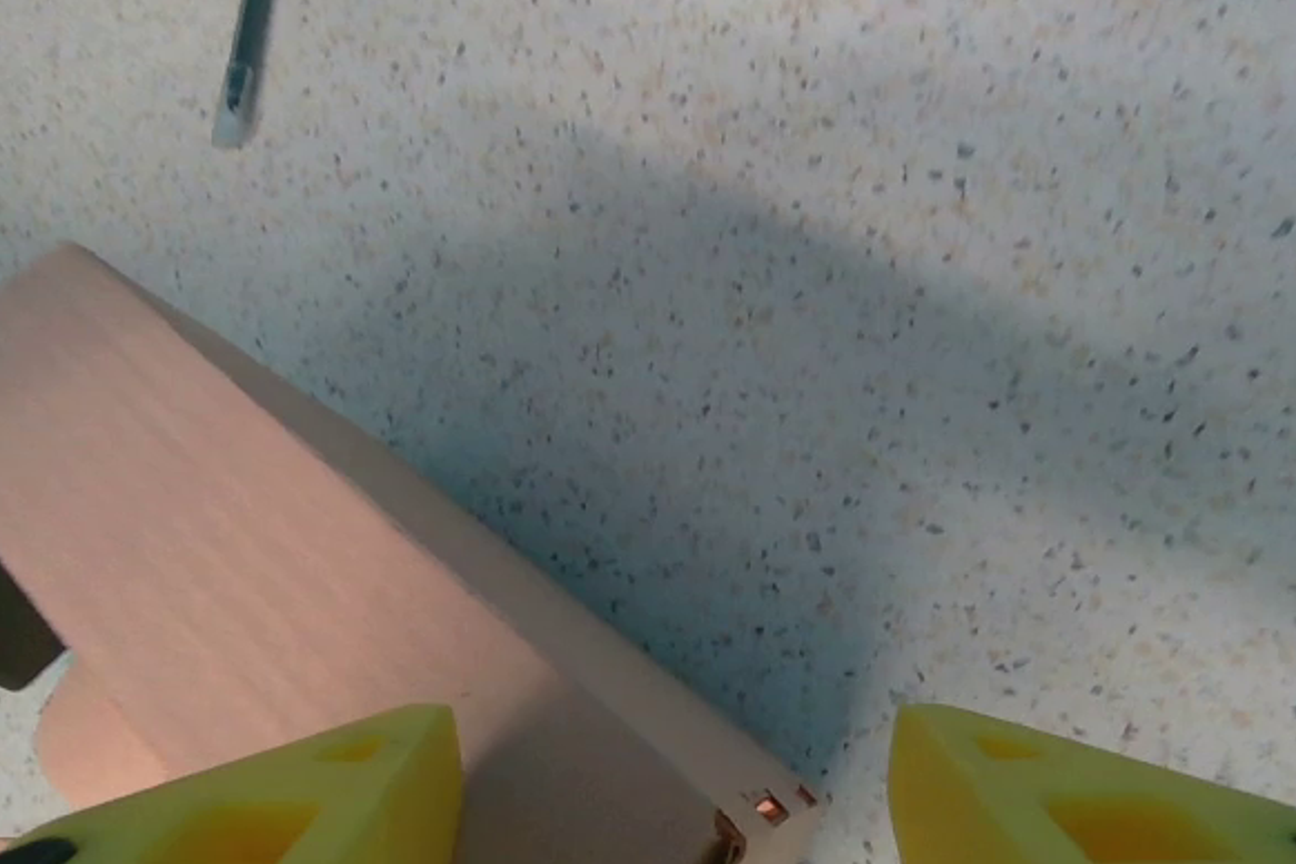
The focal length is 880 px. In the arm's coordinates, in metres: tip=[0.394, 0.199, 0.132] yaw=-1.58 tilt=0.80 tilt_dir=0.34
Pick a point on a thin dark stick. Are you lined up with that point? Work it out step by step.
Thin dark stick: pixel (250, 16)
Going straight down, the gripper lands at: (678, 745)
Error right in the picture ≈ -0.206 m
Error up in the picture ≈ 0.248 m
Picture right, in the arm's axes = (cos(yaw), sin(yaw)) = (cos(-1.58), sin(-1.58)) = (-0.009, -1.000)
Picture up, in the arm's axes = (-sin(yaw), cos(yaw)) = (1.000, -0.009)
Move = error right × picture right + error up × picture up = -0.206 × (-0.009, -1.000) + 0.248 × (1.000, -0.009) = (0.250, 0.204) m
Target = tip + move = (0.394, 0.199) + (0.250, 0.204) = (0.644, 0.403) m
Length of the move = √(0.250² + 0.204²) = 0.323 m
Lined up (within 0.02 m)? 0.323 ≥ 0.02, so no
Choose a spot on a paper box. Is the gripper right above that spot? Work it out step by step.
Paper box: pixel (281, 551)
Going straight down, the gripper lands at: (678, 745)
Error right in the picture ≈ -0.052 m
Error up in the picture ≈ 0.024 m
Picture right, in the arm's axes = (cos(yaw), sin(yaw)) = (cos(-1.58), sin(-1.58)) = (-0.009, -1.000)
Picture up, in the arm's axes = (-sin(yaw), cos(yaw)) = (1.000, -0.009)
Move = error right × picture right + error up × picture up = -0.052 × (-0.009, -1.000) + 0.024 × (1.000, -0.009) = (0.024, 0.052) m
Target = tip + move = (0.394, 0.199) + (0.024, 0.052) = (0.418, 0.251) m
Length of the move = √(0.024² + 0.052²) = 0.057 m
Lined up (within 0.02 m)? 0.057 ≥ 0.02, so no
